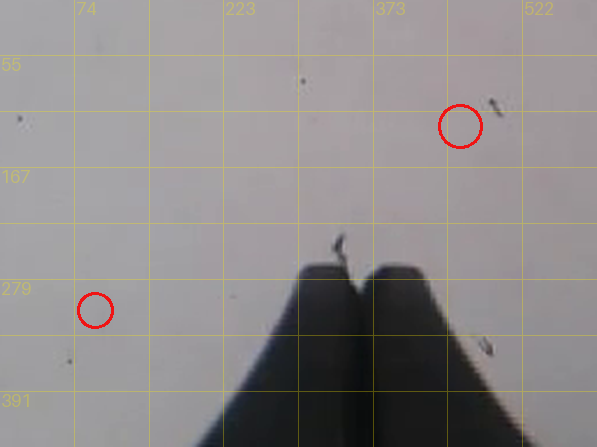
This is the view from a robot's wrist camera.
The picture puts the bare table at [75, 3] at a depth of 14.2 in.
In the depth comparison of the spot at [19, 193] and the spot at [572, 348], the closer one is the spot at [572, 348].
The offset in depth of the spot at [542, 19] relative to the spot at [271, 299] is 2.2 in.
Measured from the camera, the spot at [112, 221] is 12.0 in away.
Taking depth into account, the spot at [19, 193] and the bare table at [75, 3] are 3.0 in apart.
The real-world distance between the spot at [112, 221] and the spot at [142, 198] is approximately 0.4 in.
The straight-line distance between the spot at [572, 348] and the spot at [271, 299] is 2.9 in.
